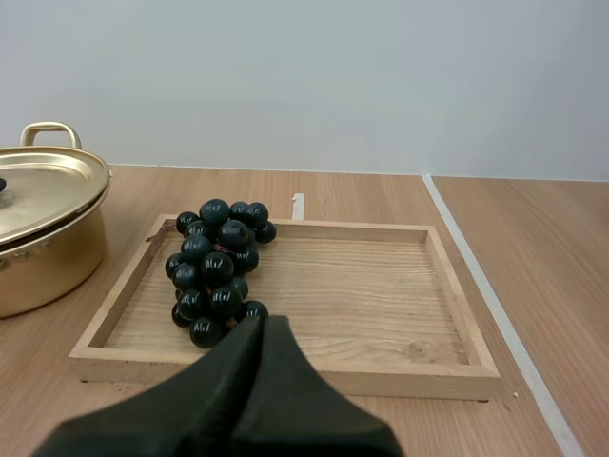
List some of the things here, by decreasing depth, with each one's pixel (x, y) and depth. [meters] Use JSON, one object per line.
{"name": "wooden tray", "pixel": [376, 309], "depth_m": 0.281}
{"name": "black grape bunch", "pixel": [219, 248], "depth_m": 0.267}
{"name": "gold metal pot", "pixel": [52, 238], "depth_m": 0.249}

